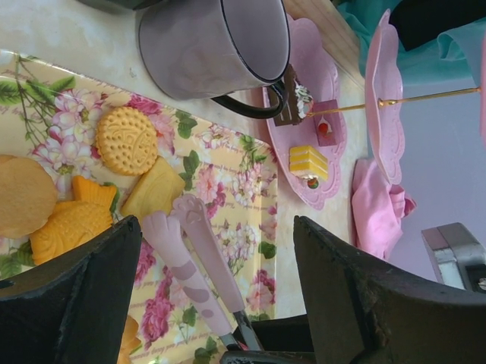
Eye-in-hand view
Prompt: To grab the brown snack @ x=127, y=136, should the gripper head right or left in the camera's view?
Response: Left.

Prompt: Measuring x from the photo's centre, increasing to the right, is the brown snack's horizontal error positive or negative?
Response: Negative.

